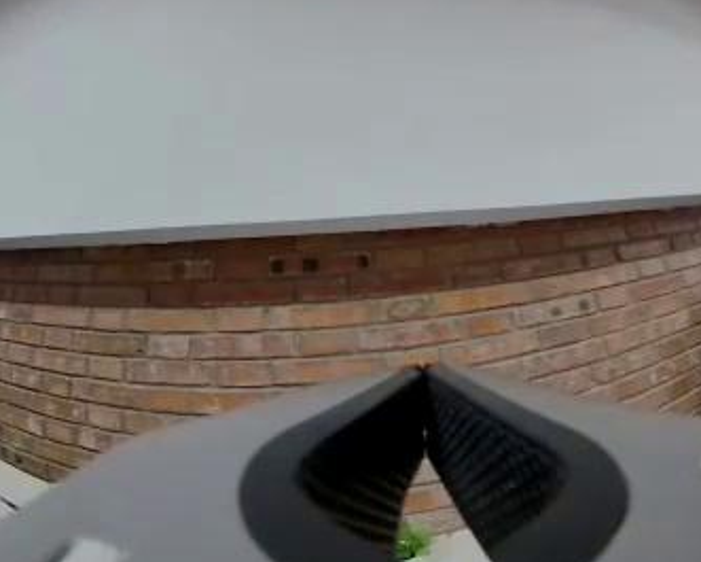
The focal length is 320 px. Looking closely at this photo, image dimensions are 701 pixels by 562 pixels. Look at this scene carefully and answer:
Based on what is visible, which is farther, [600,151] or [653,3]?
[653,3]

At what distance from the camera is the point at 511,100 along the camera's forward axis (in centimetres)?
61.3

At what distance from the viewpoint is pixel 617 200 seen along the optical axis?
1.839ft

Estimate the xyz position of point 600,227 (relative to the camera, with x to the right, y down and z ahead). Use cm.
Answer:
(67.1, -11.7, 68.8)

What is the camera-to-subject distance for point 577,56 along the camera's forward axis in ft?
2.082

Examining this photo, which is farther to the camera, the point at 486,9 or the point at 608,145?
the point at 486,9

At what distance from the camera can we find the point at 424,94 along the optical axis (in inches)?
24.58

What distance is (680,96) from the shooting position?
1.959ft

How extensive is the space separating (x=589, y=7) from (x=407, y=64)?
876 mm

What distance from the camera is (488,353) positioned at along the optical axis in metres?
0.660

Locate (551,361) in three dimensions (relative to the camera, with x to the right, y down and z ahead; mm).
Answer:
(447, 203, 643)

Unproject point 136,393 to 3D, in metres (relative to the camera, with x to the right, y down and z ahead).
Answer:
(-0.488, 0.270, 0.683)

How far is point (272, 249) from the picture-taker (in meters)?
0.732

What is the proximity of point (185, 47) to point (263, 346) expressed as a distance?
0.798 meters

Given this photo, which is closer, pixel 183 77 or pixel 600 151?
pixel 600 151

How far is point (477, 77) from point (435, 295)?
548 mm

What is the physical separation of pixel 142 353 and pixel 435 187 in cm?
74.6

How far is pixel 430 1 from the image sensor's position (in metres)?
0.686

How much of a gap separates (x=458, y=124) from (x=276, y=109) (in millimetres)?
410

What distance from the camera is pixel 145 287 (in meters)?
0.731

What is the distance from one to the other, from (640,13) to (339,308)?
166.8 centimetres
